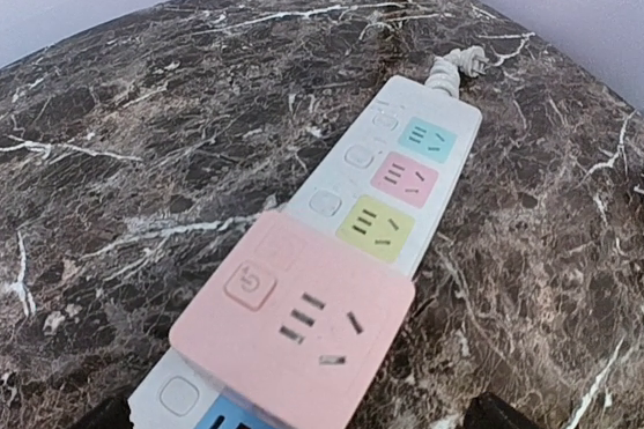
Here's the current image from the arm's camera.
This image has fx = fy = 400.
Suppose scene points in front of the lens get negative z values. Which object's z is the maximum of the two, the pink adapter or the power strip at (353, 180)?
the pink adapter

If the picture were mirrored top-to-bottom, would the pink adapter then sit nearer the top edge than the power strip?
yes

To get the power strip sharp after focusing on the pink adapter, would the focus have to move farther out?
yes

